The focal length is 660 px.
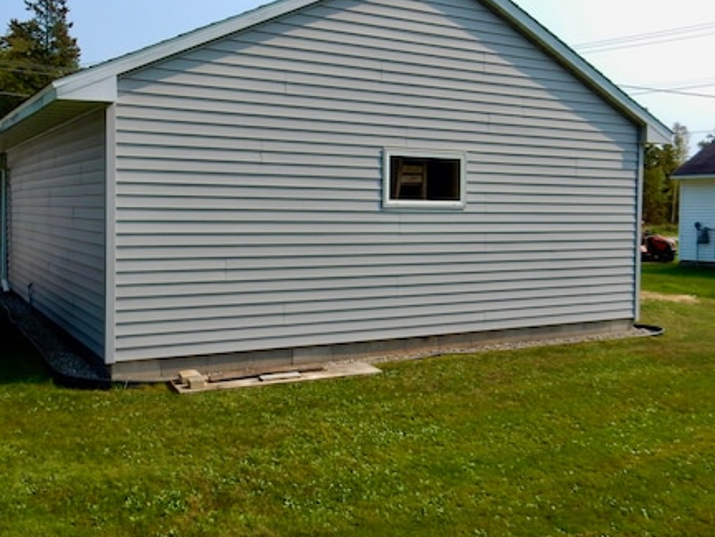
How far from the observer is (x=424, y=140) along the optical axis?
7.49 meters

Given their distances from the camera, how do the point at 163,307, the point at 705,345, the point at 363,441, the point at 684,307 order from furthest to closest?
the point at 684,307 → the point at 705,345 → the point at 163,307 → the point at 363,441

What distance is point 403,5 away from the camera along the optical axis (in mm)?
7247

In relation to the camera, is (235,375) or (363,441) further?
(235,375)

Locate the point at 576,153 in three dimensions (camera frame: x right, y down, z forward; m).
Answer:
(2.86, -1.51, 8.72)

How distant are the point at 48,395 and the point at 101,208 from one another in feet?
5.52

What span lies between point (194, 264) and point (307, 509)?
10.2 ft

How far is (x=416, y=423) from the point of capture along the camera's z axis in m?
5.22

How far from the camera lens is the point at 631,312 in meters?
9.57

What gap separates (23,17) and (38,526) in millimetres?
51451

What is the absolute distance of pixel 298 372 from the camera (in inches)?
260

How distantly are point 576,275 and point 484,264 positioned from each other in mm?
1617

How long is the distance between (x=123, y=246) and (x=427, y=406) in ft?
9.88

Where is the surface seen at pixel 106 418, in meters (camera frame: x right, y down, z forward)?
(-1.92, 1.14, 5.04)

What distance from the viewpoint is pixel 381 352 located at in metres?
7.45

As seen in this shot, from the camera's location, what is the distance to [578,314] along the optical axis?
9.01m

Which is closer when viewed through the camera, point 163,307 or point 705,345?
point 163,307

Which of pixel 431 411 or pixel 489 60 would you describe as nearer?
pixel 431 411

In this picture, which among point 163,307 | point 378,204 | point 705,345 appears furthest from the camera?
point 705,345

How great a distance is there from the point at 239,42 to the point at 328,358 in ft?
11.0

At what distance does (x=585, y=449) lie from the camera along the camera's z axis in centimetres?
482

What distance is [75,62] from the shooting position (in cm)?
4560

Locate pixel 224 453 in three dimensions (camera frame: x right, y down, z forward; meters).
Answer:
(-0.89, 1.23, 4.45)
